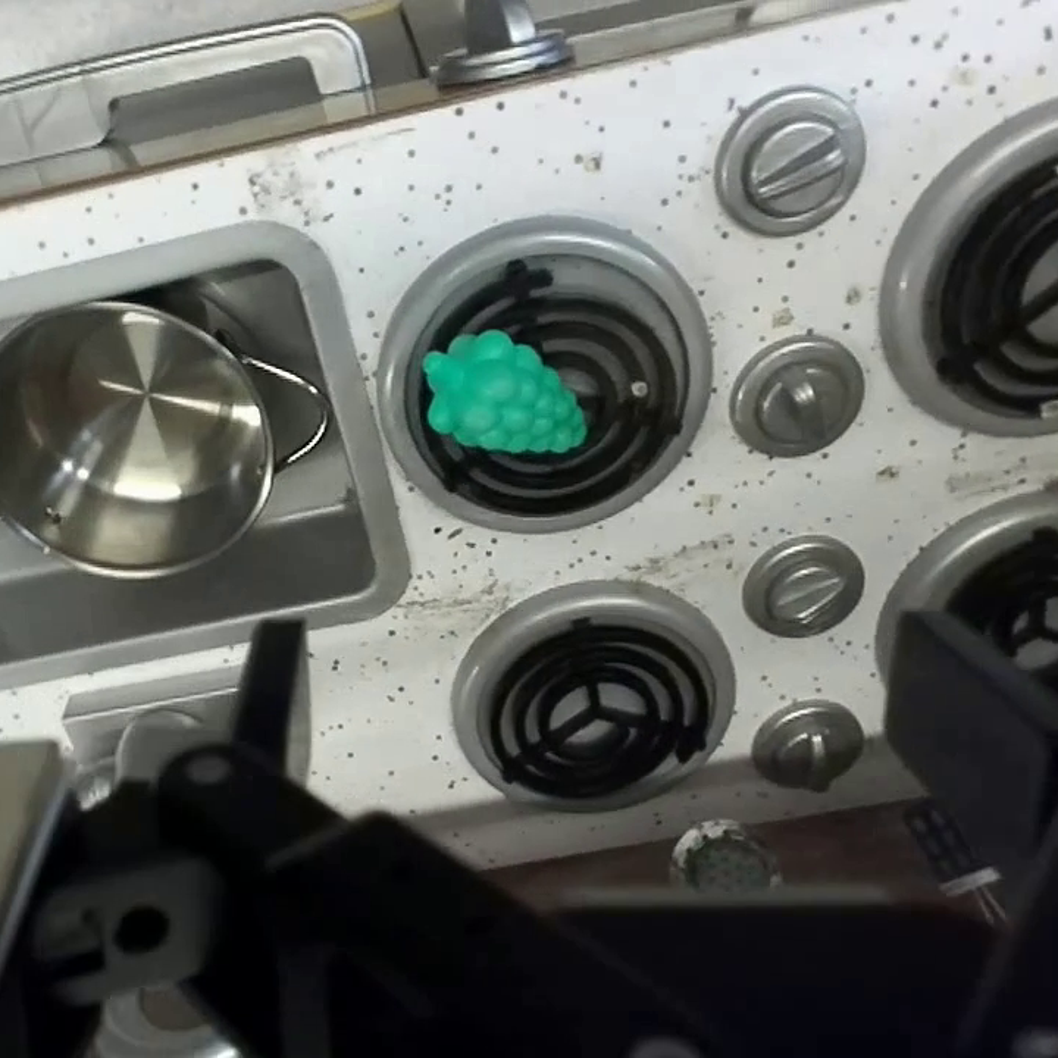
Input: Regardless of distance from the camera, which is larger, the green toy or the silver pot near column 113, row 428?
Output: the silver pot
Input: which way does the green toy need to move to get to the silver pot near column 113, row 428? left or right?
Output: left
